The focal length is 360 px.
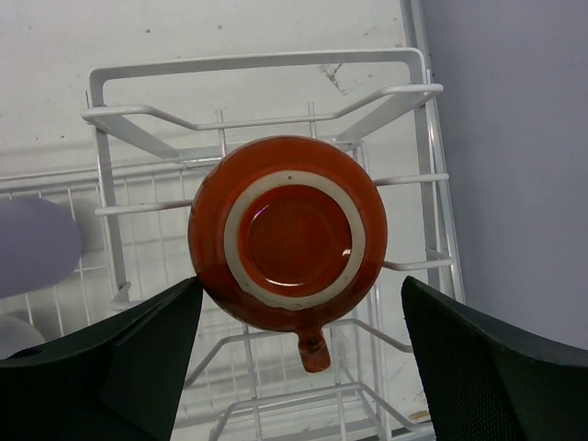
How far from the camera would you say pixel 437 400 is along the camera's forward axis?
0.106 metres

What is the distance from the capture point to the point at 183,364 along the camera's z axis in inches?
4.80

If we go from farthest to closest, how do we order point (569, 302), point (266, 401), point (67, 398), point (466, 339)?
point (266, 401) → point (569, 302) → point (466, 339) → point (67, 398)

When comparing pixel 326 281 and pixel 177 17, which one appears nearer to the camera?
pixel 326 281

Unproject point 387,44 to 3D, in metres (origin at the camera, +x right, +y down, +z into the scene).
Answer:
(0.100, -0.211, 0.417)

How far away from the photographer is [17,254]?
26.3 cm

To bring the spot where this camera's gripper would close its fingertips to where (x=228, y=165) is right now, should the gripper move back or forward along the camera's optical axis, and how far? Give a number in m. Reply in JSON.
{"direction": "back", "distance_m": 0.019}

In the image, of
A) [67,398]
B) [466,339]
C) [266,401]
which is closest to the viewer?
[67,398]

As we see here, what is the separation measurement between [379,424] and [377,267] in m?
0.271

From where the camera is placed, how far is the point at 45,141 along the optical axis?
0.373 metres

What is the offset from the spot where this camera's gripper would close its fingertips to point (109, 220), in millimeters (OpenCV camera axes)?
(-82, -20, 7)

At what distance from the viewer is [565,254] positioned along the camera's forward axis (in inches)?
12.80

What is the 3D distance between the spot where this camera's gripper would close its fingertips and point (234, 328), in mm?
293

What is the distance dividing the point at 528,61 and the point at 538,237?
0.543 feet

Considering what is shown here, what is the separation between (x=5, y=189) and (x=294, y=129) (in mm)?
311

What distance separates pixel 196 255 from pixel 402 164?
0.346 metres

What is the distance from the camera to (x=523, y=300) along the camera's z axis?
38.8 centimetres

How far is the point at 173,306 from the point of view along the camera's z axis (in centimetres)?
11.2

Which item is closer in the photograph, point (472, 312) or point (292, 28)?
point (472, 312)

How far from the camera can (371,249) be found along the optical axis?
0.452 ft

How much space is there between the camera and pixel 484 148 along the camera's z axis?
40.1 centimetres

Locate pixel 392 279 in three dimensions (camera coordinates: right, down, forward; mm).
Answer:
(111, 65, 438)

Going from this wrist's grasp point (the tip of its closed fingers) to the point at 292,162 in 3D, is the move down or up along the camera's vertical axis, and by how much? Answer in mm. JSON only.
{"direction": "up", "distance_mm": 41}

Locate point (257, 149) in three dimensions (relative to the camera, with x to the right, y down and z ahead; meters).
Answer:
(-0.016, -0.028, 0.132)

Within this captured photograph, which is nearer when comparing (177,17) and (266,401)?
(177,17)

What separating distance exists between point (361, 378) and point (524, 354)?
406mm

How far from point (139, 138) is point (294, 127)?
0.220m
